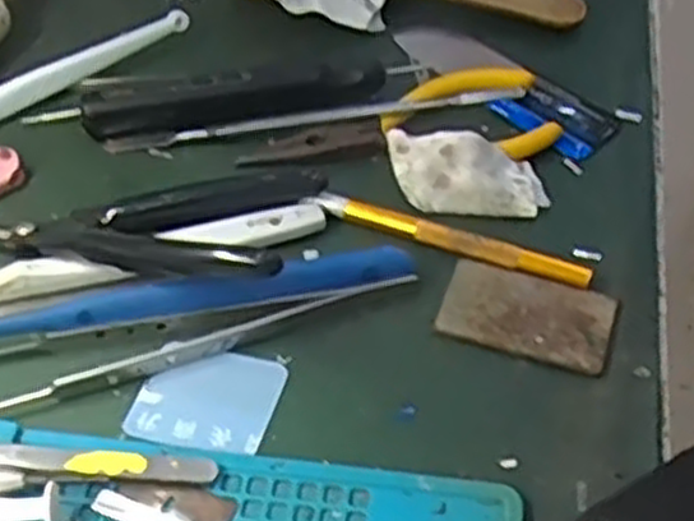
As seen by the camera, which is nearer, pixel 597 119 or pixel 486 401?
pixel 486 401

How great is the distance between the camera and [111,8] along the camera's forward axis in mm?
460

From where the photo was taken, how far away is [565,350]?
0.323 m

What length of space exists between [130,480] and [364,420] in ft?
0.251

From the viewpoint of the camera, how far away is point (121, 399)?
0.313m

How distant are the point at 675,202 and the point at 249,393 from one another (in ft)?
4.732

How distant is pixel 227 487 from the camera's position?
0.941ft

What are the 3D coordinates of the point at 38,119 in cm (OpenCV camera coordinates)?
(-12.5, -5.6, 40.6)

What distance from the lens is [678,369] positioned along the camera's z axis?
1.271 m

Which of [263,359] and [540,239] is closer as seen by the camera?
[263,359]

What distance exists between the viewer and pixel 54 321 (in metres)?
0.321

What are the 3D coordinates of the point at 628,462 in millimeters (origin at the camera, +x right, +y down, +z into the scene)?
(92, 66, 296)

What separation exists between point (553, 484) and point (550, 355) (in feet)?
0.166

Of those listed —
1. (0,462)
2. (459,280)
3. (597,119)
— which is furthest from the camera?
(597,119)

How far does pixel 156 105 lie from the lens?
393 millimetres

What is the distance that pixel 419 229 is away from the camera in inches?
14.15

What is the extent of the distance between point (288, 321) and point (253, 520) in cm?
7.8

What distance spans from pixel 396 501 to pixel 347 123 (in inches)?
6.74

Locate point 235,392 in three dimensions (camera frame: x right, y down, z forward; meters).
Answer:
(-0.037, 0.045, 0.314)

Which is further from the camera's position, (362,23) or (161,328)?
(362,23)

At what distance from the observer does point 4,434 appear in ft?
0.967

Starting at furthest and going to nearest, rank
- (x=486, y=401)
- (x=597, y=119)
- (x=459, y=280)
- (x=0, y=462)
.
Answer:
(x=597, y=119) → (x=459, y=280) → (x=486, y=401) → (x=0, y=462)

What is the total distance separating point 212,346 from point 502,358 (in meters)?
0.100
